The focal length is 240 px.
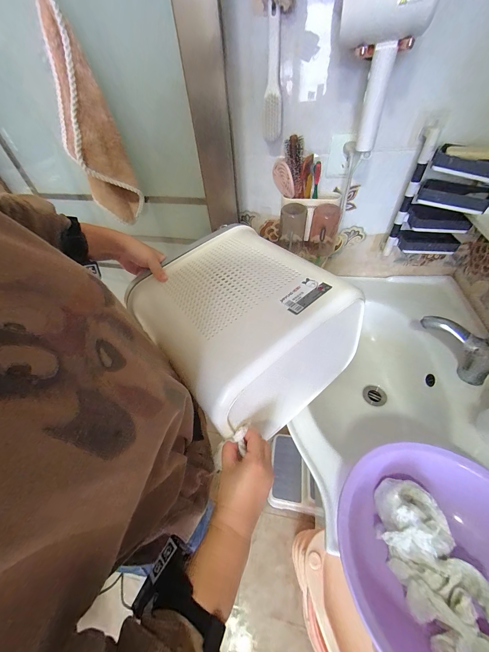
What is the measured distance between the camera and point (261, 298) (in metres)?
0.395

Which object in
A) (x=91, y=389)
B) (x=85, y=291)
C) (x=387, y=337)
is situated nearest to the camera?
(x=91, y=389)

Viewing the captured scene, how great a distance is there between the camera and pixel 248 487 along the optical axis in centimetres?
29.6

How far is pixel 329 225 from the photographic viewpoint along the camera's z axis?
555 millimetres

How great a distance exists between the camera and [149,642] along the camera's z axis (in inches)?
7.81

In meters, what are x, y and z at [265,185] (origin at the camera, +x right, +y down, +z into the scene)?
(0.054, -0.353, 0.606)

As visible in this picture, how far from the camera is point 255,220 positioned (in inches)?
26.85

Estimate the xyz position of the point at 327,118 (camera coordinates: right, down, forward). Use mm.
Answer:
(168, -419, 486)

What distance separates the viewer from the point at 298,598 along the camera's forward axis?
2.793 feet

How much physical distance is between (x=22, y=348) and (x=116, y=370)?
6.8 cm

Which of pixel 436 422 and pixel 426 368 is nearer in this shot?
pixel 436 422

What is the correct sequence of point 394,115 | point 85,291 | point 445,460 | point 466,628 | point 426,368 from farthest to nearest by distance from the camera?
point 426,368 → point 394,115 → point 445,460 → point 466,628 → point 85,291

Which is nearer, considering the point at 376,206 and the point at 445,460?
the point at 445,460

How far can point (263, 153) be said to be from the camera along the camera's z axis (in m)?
0.543

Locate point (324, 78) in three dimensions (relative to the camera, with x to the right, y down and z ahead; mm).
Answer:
(502, -1554, 1509)

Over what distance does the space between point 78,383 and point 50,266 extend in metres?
0.115

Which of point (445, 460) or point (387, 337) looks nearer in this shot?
point (445, 460)

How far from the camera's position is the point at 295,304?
0.367 meters

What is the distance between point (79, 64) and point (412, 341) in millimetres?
859

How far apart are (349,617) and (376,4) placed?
35.80 inches

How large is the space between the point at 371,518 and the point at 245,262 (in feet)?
1.548

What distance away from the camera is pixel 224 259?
0.489 metres

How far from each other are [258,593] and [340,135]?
1459 millimetres
